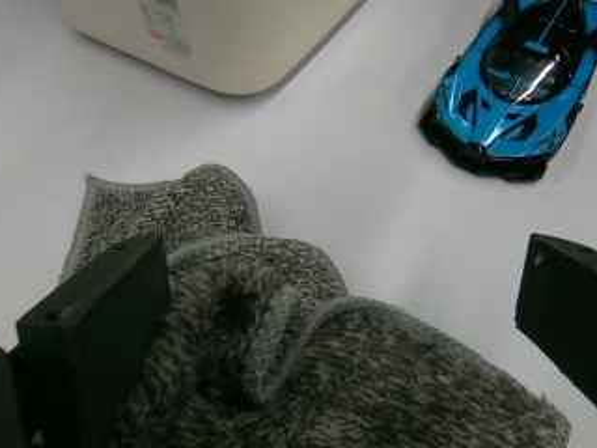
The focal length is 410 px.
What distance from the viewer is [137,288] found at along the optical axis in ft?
0.265

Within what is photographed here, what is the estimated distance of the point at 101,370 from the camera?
0.222 ft

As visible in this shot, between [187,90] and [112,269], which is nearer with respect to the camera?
[112,269]

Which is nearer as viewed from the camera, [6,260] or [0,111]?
[6,260]

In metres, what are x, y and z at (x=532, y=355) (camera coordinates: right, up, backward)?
(0.094, -0.053, -0.159)

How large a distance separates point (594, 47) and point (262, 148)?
18.5cm

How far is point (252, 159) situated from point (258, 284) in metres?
0.095

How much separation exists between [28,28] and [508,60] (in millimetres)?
300

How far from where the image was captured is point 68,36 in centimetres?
26.8

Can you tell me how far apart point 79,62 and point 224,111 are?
105mm

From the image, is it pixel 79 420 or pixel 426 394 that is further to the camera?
pixel 426 394

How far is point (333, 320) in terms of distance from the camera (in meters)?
0.136

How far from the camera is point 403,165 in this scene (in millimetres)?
208

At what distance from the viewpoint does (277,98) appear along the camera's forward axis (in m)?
0.235

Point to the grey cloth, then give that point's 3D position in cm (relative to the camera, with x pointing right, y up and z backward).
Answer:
[286,374], at (-0.4, -4.8, -13.0)

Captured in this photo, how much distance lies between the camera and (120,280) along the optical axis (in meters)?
0.074

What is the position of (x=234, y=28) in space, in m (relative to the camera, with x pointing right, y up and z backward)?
(-0.027, 0.082, -0.171)

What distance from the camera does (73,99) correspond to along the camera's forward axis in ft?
0.783

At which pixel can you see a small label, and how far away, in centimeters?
[166, 25], 18.5 centimeters
